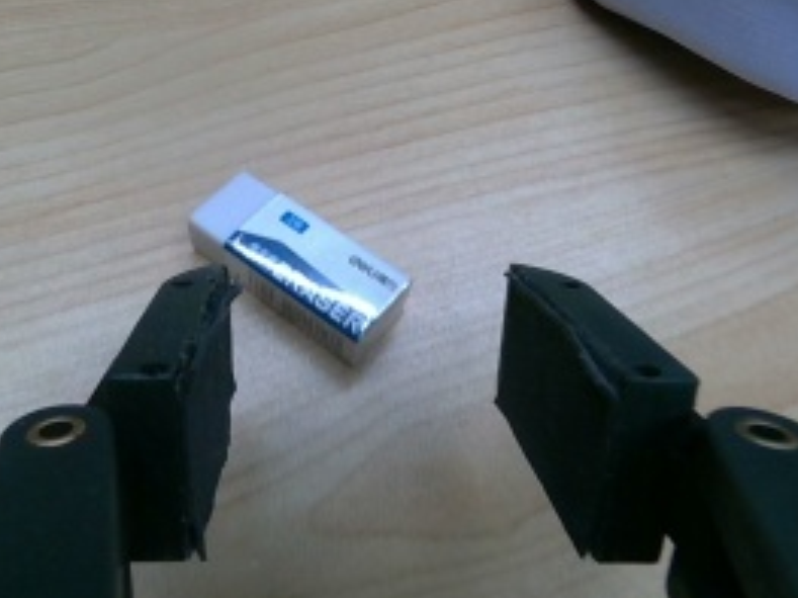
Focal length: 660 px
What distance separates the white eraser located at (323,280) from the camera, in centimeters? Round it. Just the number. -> 12
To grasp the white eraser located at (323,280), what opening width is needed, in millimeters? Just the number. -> 19
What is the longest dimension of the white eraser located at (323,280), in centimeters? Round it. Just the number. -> 4
